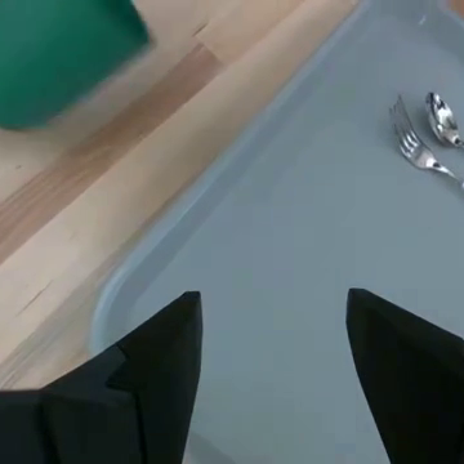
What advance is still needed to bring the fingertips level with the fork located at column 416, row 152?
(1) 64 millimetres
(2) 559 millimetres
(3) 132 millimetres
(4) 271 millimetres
(4)
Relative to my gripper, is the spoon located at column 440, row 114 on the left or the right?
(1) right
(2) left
(1)
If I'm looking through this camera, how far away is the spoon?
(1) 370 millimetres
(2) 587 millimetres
(1)
